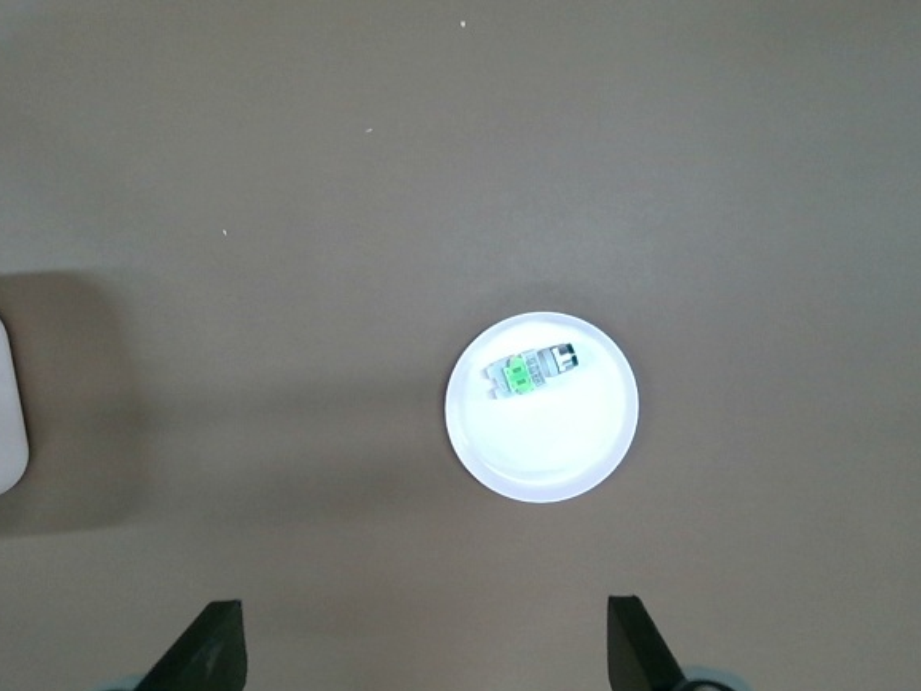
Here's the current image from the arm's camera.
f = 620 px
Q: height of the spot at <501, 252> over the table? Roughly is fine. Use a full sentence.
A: The spot at <501, 252> is 0 mm above the table.
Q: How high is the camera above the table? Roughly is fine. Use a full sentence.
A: The lens's height over the table is 601 mm.
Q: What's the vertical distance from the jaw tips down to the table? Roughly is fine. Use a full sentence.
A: The fingertips are 445 mm off the table.
